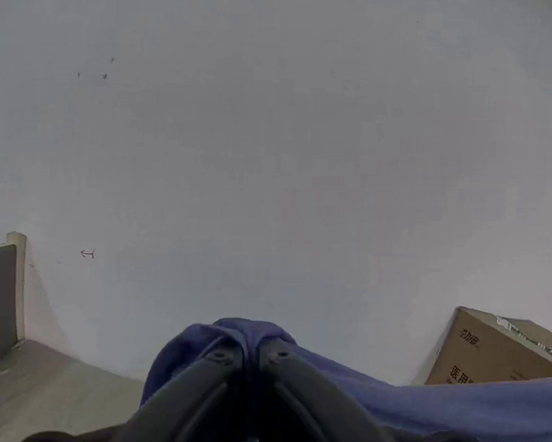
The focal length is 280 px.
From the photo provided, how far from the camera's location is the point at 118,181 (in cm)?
73.0

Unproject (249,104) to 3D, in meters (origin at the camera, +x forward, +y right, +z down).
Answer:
(0.753, -0.069, -0.327)

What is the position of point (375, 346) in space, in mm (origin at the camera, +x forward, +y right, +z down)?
(863, 341, 417)

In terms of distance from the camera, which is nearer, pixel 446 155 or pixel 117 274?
pixel 117 274

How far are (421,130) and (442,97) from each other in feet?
0.537

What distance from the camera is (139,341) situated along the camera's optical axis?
0.772 meters

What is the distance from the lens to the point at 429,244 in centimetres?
85.1

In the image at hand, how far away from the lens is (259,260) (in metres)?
0.792

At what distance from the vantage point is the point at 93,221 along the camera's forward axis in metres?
0.730

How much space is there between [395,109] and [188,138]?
63.0 centimetres

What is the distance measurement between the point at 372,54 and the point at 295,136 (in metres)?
0.388

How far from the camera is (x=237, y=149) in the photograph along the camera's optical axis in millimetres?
760

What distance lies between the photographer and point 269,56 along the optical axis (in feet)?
2.448

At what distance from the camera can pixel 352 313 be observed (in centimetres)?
84.0

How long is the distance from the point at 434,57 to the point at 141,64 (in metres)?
0.969

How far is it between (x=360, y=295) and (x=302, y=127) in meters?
0.526

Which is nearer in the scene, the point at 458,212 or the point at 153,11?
the point at 153,11

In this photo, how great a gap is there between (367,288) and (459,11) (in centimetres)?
114.7

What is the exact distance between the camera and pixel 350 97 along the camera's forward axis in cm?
78.2

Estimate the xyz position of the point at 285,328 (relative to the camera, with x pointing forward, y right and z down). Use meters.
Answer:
(0.819, 0.032, 0.323)
